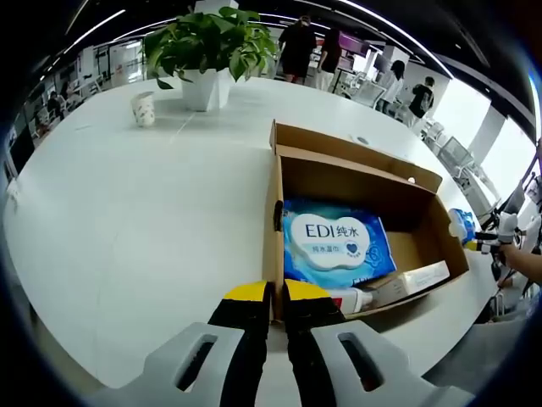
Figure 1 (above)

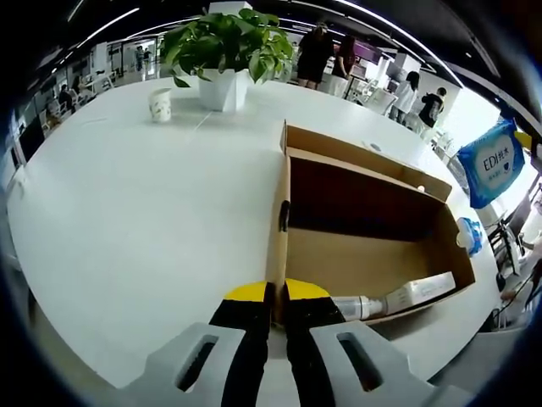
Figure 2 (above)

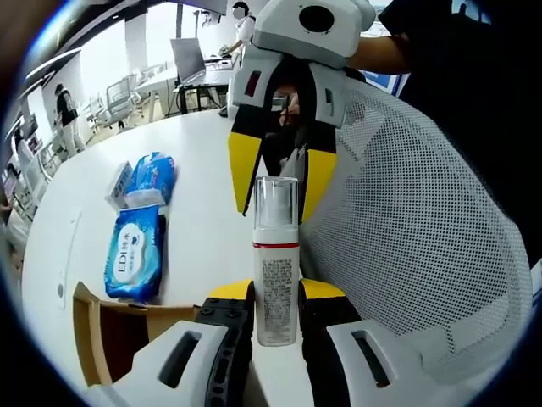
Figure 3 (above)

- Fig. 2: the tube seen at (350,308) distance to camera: 14.3 centimetres
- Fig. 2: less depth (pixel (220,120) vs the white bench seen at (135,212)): the white bench seen at (135,212)
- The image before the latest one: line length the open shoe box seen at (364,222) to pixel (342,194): 6.7 centimetres
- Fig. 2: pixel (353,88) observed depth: 301.0 centimetres
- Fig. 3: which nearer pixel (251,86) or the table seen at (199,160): pixel (251,86)
